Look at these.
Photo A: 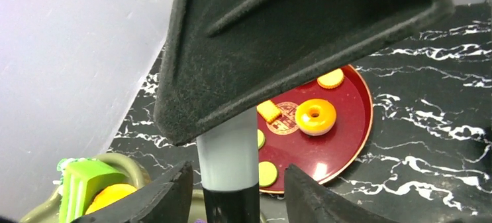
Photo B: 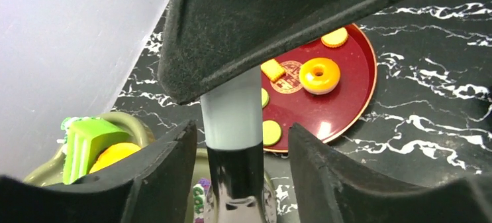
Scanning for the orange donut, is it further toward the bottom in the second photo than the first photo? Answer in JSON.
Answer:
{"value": "no"}
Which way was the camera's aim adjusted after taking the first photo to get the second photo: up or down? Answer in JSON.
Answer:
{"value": "down"}
